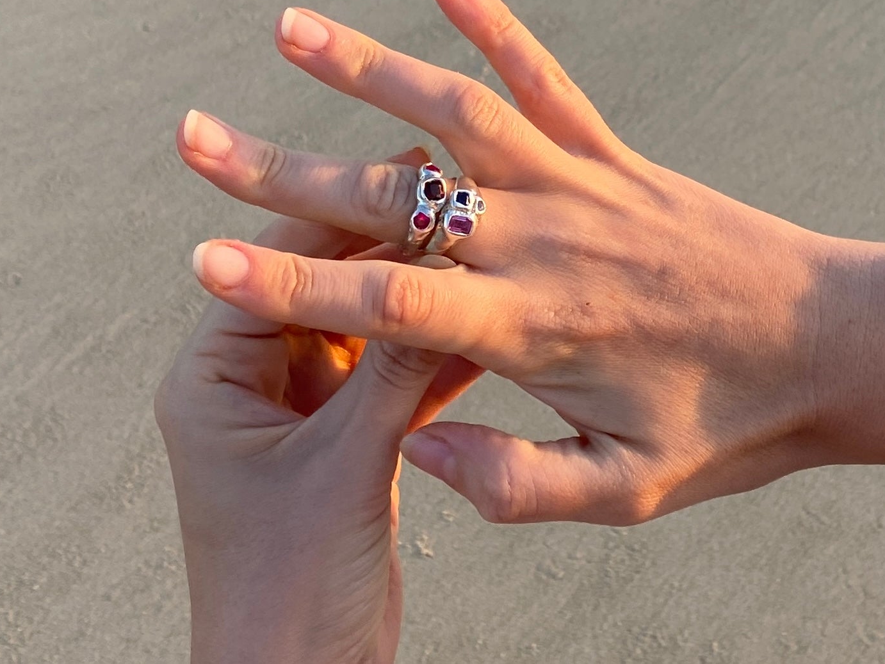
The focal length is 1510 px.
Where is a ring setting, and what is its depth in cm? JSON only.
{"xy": [426, 207], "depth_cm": 37.3}
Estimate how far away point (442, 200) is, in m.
0.373
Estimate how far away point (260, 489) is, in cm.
38.2
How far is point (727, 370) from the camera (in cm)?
38.3
